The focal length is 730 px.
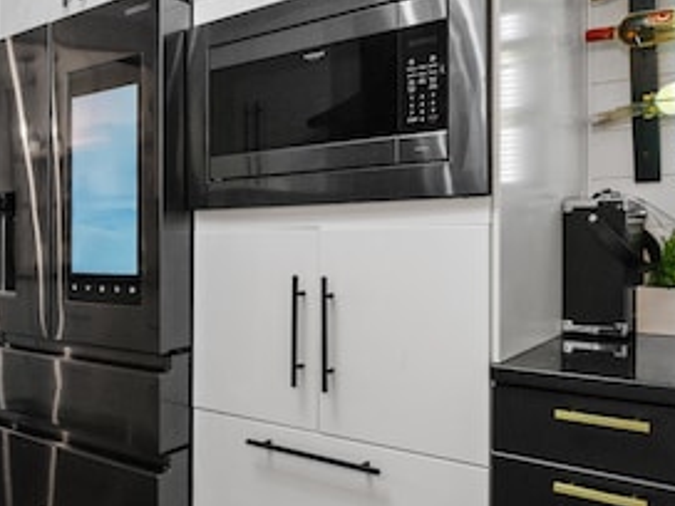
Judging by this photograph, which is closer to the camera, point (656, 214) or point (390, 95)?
point (390, 95)

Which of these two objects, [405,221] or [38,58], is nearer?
[405,221]

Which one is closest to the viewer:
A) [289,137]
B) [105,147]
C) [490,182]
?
[490,182]

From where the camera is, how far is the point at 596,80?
2065 mm

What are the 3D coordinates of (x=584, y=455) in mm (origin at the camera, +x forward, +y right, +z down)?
(1409, 451, 374)

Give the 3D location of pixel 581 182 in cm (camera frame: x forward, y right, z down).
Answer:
(205, 65, -19)

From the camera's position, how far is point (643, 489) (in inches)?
52.9

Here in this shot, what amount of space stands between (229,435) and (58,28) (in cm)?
138

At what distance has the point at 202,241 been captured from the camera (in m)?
2.02

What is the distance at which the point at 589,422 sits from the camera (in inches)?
55.2

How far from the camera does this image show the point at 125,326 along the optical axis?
2045 millimetres

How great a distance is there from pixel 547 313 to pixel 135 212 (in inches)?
44.5

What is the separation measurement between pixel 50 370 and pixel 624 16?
1.96 metres

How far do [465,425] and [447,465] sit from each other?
0.10 m

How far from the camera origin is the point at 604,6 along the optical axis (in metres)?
2.05

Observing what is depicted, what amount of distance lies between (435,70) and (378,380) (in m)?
0.70

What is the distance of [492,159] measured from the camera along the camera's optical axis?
1533mm

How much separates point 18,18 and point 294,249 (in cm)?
151

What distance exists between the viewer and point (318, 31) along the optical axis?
1.74 m

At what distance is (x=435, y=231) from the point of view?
161cm

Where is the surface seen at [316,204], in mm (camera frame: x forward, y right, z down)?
(1767, -58, -118)

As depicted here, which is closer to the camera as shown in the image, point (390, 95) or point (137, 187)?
point (390, 95)

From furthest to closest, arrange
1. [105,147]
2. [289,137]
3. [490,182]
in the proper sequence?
1. [105,147]
2. [289,137]
3. [490,182]
